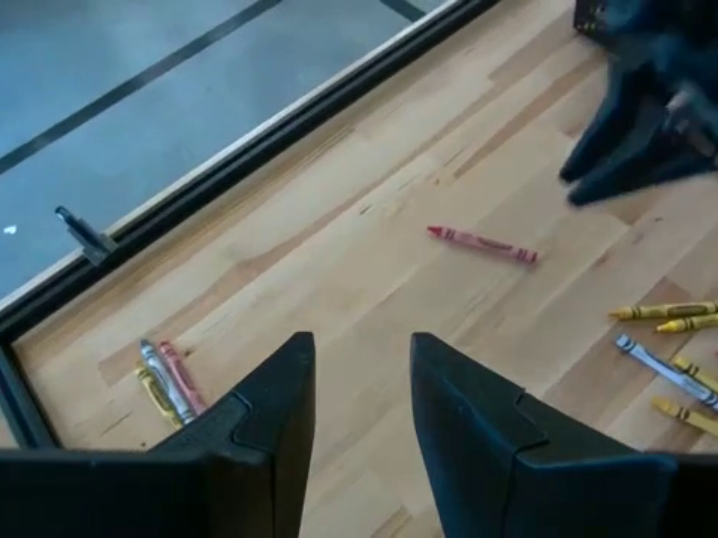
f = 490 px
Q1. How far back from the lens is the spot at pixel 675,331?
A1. 380 mm

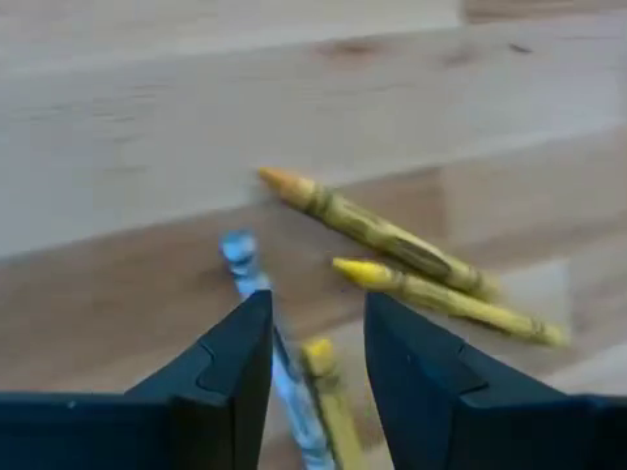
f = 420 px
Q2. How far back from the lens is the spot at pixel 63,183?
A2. 105 mm

